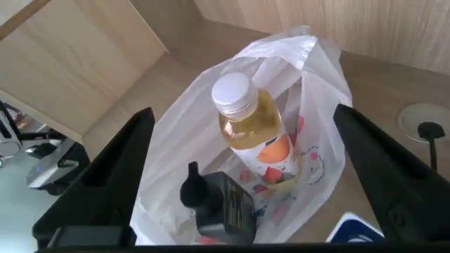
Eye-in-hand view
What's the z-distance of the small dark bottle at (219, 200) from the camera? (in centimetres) Roughly 24.5 cm from the viewpoint.
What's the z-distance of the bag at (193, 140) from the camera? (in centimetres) Roughly 35.7 cm from the viewpoint.
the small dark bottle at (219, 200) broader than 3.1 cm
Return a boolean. True
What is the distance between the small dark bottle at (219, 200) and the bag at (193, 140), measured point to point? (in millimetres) Straight line: 132 mm.
